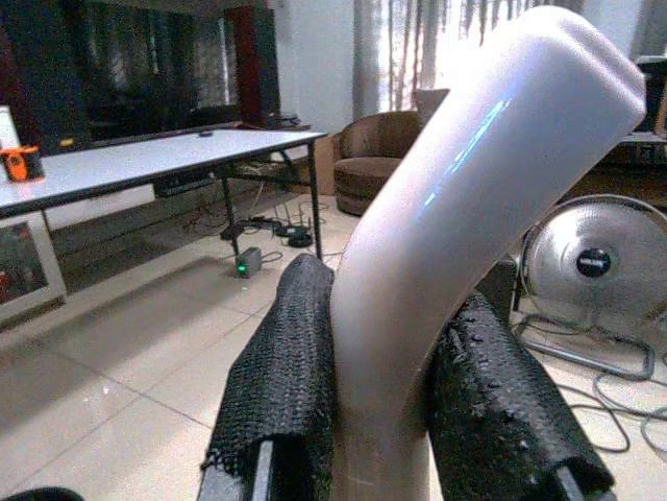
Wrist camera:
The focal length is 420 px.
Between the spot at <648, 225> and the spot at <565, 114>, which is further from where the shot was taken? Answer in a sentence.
For the spot at <565, 114> versus the spot at <648, 225>, the deeper object is the spot at <648, 225>.

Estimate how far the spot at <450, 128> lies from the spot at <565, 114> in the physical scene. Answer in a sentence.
Measured point to point, the spot at <565, 114> and the spot at <450, 128> are 0.016 meters apart.

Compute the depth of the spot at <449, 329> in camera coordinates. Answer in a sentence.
Measured from the camera, the spot at <449, 329> is 0.070 meters away.

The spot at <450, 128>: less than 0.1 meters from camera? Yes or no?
Yes

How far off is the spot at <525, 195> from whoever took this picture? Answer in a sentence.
As far as I can tell, the spot at <525, 195> is 0.063 meters from the camera.

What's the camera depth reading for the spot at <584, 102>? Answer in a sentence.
The distance from the camera to the spot at <584, 102> comes out to 0.060 meters.

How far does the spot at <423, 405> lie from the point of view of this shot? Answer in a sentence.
Seen from the camera, the spot at <423, 405> lies at a depth of 0.073 meters.

